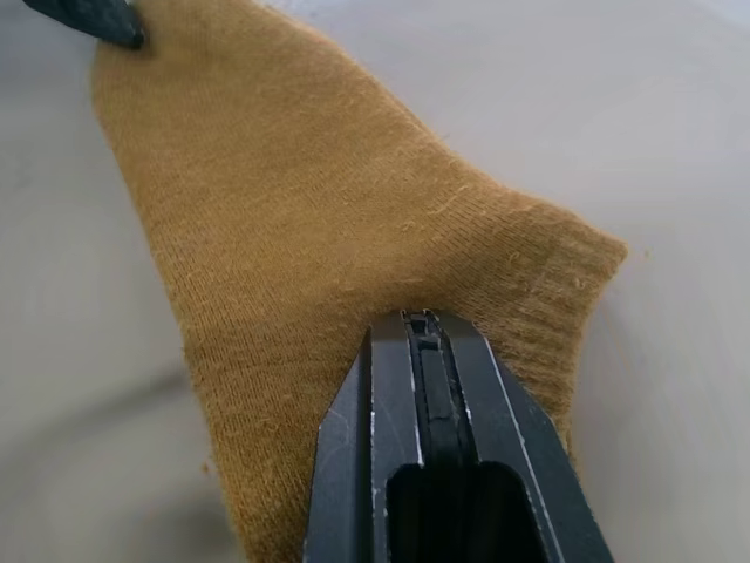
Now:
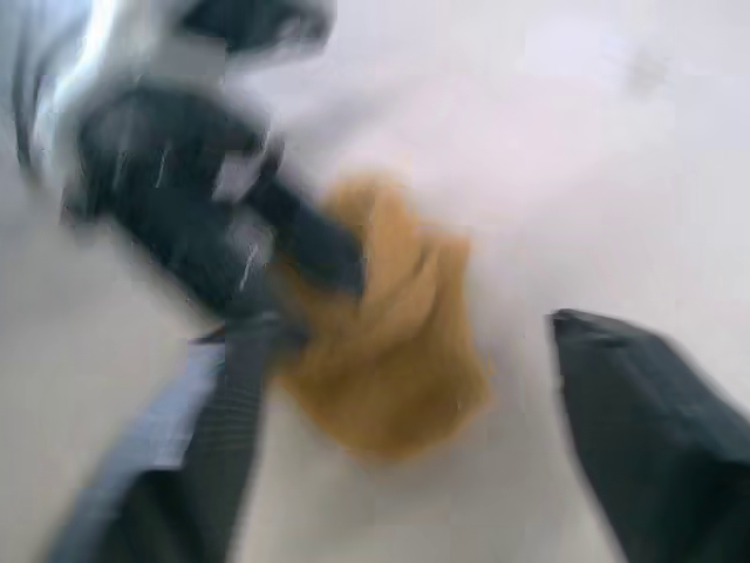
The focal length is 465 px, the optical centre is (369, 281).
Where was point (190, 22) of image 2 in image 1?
out of view
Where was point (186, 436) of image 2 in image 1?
on the gripper
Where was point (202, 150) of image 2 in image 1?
out of view
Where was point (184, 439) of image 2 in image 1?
on the gripper
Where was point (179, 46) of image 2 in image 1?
out of view
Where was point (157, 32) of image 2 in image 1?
out of view
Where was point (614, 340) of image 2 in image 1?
on the gripper
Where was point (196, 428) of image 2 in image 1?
on the gripper
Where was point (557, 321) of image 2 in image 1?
on the gripper
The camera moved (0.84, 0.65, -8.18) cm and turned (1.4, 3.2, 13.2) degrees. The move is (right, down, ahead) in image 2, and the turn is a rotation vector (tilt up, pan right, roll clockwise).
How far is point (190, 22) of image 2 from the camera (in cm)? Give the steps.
Match in image 1: out of view, so can't triangulate
Depth ≈ 14.9 cm
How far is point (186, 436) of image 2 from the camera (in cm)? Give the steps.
Match in image 1: it moves with the camera, so can't triangulate
Depth ≈ 6.0 cm
